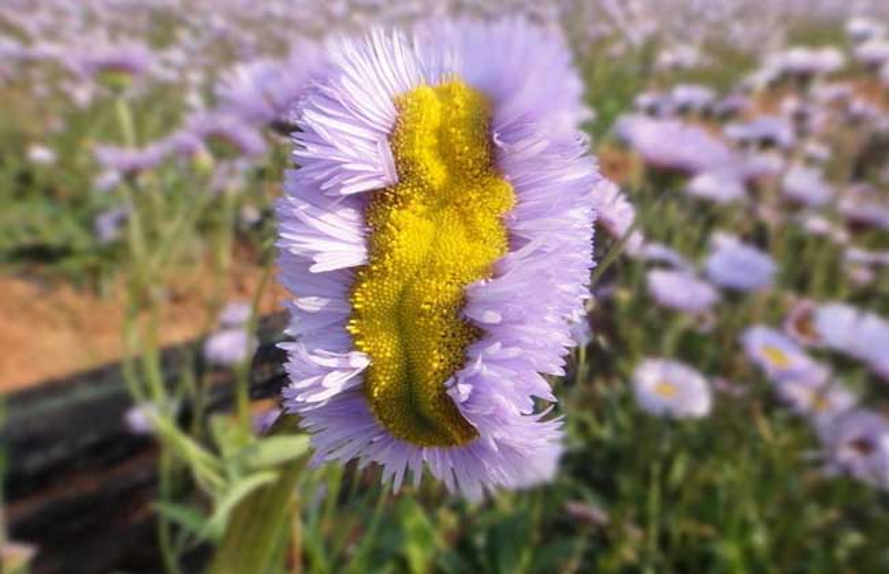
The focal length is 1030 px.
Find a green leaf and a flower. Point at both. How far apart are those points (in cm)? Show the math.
Green leaf: pixel (272, 451), depth ≈ 16.8 cm
Flower: pixel (438, 250), depth ≈ 10.9 cm
Gap in the image plane ≈ 4.1 cm
Depth gap = 16.8 − 10.9 = 5.9 cm
Total distance = √(gap in the image plane² + depth gap²) = √(4.1² + 5.9²) = 7.2 cm
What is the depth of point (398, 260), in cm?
11.0
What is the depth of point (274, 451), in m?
0.168
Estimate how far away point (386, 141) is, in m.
0.109
